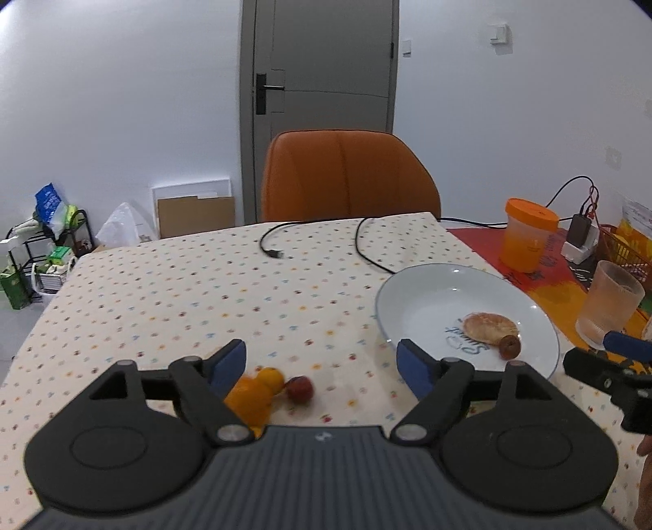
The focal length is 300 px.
(1) Camera distance of the cloth at (183, 294)? [inches]
Solution: 14.0
(2) Estimate depth: the orange fruits at (255, 394). [inches]
Solution: 8.1
(3) Which is the more faraway one, the peeled segment at (491, 326) or the plate at (412, 298)?
Solution: plate
